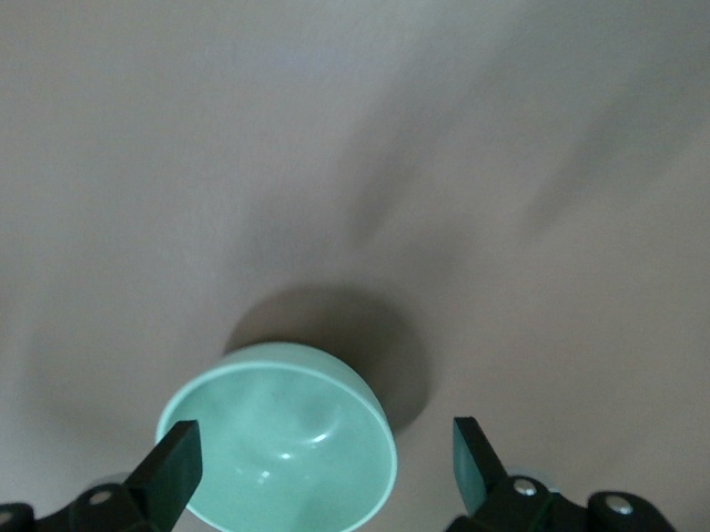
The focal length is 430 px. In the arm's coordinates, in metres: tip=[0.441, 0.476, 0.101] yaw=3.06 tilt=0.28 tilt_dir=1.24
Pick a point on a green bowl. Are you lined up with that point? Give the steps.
Green bowl: at (300, 451)
Spot straight below the gripper: (350, 301)
Offset right in the picture: about -0.033 m
Offset up in the picture: about -0.099 m
Picture right, in the arm's axes = (cos(yaw), sin(yaw)) = (cos(3.06), sin(3.06)) = (-0.997, 0.082)
Picture up, in the arm's axes = (-sin(yaw), cos(yaw)) = (-0.082, -0.997)
Move = offset right * picture right + offset up * picture up = -0.033 * (-0.997, 0.082) + (-0.099) * (-0.082, -0.997) = (0.041, 0.096) m
Target = tip + move = (0.441, 0.476) + (0.041, 0.096) = (0.482, 0.572) m
Length of the move = sqrt(0.041^2 + 0.096^2) = 0.104 m
Lined up (within 0.02 m)? 0.104 >= 0.02, so no
